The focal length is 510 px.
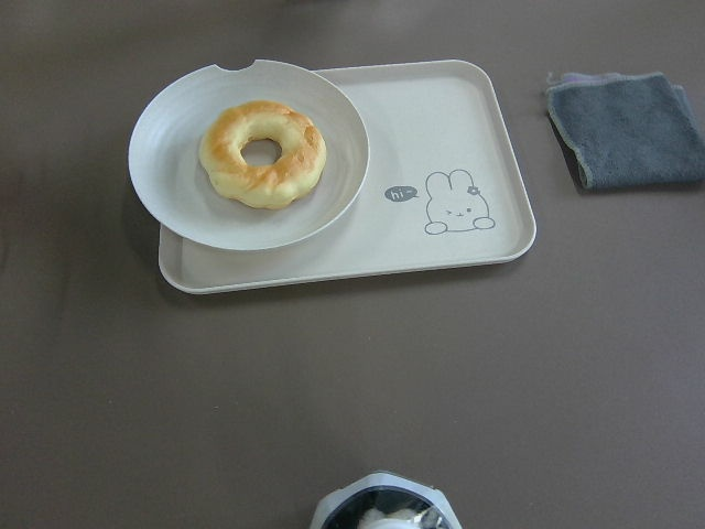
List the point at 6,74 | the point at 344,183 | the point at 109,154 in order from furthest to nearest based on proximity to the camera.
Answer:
the point at 6,74 → the point at 109,154 → the point at 344,183

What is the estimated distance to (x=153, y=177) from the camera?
0.454m

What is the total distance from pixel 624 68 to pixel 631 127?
105 mm

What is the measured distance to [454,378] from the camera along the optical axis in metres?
0.413

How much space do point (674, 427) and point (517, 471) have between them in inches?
5.24

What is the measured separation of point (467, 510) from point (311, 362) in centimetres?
15.9

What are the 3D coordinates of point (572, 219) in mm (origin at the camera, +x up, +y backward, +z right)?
(46, -490, 210)

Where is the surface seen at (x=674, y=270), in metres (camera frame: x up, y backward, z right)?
(-0.003, -0.465, 0.293)

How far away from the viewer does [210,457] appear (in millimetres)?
380

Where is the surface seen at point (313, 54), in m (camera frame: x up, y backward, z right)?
(0.245, -0.589, -0.045)

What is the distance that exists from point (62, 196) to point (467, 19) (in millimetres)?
498

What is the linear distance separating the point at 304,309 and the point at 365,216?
10.7 cm

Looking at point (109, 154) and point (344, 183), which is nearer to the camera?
point (344, 183)

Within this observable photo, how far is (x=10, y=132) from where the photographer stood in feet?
1.743

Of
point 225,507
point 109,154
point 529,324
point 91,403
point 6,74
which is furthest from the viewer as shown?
point 6,74

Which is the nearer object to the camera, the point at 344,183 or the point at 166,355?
the point at 166,355

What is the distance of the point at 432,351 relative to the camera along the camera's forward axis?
0.422m

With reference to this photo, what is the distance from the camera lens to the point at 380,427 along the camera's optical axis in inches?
15.48

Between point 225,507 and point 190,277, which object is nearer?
point 225,507

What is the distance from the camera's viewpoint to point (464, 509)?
36.7cm

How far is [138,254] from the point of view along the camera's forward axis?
1.511 feet

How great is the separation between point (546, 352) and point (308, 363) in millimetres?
197

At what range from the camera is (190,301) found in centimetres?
43.8
